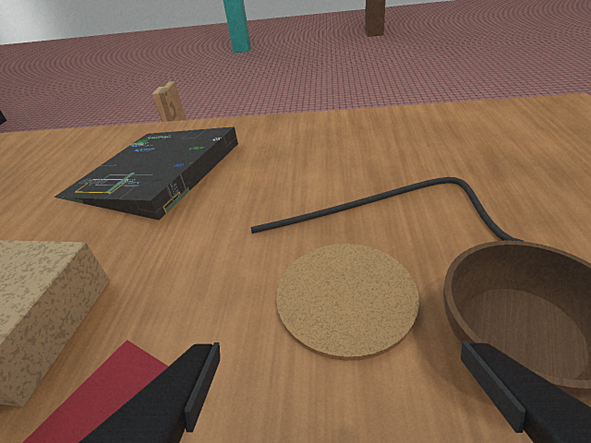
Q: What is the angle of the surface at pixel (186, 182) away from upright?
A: 0 degrees
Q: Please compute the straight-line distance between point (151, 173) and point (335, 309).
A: 22.3 centimeters
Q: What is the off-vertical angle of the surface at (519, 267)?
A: 24 degrees
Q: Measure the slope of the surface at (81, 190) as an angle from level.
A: 9 degrees
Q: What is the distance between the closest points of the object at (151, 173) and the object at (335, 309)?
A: 13.0 centimeters
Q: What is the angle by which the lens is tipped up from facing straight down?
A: 51 degrees
